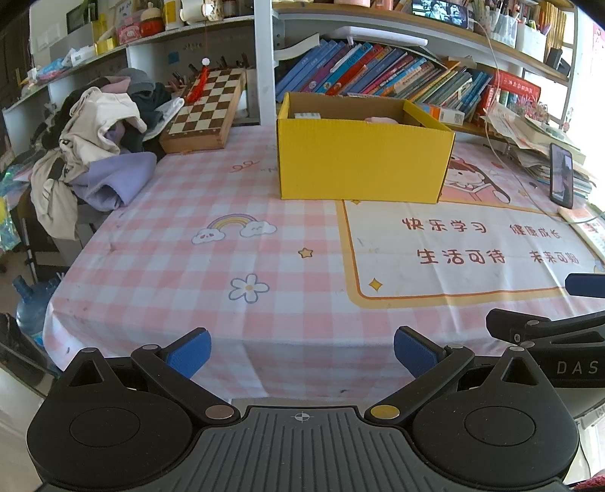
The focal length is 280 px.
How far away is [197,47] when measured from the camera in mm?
722

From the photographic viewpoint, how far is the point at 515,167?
56.1 cm

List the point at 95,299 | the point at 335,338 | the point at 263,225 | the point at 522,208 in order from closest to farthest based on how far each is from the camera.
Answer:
the point at 335,338
the point at 95,299
the point at 263,225
the point at 522,208

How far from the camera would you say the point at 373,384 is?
257 millimetres

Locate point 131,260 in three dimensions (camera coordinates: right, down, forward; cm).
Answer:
(-21.4, -0.1, 30.4)

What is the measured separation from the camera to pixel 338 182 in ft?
1.225

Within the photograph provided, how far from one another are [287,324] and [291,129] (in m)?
0.230

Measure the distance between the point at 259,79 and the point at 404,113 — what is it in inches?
14.00

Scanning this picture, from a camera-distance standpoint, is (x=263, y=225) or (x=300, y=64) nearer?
(x=263, y=225)

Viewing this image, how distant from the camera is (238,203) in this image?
1.276 feet

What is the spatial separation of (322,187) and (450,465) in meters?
0.368

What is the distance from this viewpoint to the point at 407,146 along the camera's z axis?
33.2 cm

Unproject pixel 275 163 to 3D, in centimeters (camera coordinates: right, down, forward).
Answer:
(-5.1, -17.5, 48.4)

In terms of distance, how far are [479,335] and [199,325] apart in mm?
269

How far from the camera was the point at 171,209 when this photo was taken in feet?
1.259

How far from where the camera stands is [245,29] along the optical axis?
687 mm

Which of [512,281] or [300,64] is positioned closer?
[512,281]

